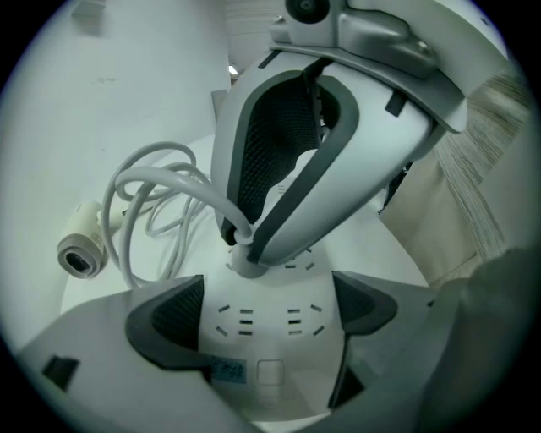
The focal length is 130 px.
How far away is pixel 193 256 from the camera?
117mm

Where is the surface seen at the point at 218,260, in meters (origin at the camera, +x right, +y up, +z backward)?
(-0.041, -0.036, -0.095)

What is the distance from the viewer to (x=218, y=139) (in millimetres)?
66

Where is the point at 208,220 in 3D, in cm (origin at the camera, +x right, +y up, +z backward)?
(-7.8, -0.6, -15.2)

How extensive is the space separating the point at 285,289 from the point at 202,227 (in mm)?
119

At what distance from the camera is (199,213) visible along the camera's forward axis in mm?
160

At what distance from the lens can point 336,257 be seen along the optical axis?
0.112 m

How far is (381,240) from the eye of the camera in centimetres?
12.3

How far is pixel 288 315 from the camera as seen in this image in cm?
6.3

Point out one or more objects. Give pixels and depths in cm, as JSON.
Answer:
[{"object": "white power strip", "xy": [268, 325], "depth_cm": 6.2}]

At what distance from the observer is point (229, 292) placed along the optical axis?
0.078m

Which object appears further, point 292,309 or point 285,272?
point 285,272

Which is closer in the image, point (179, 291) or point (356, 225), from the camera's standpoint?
point (179, 291)

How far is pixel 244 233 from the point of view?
2.67 inches

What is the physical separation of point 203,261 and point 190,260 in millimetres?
15

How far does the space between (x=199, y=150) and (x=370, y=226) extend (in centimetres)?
49.1

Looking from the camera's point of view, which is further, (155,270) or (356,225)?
(356,225)

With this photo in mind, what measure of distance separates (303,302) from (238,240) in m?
0.050
